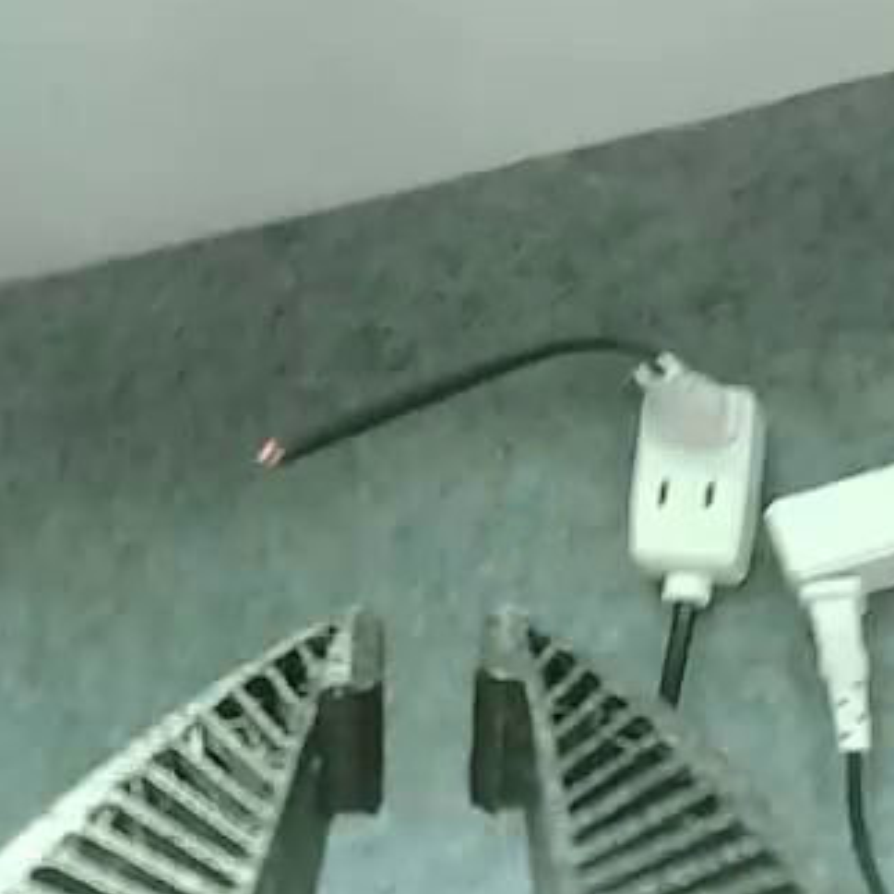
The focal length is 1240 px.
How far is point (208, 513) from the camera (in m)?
0.387
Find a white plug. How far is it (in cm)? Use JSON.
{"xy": [881, 521], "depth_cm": 28.5}
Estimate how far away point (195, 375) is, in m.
0.414
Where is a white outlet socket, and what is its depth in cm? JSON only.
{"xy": [693, 482], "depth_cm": 31.4}
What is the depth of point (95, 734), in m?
0.368
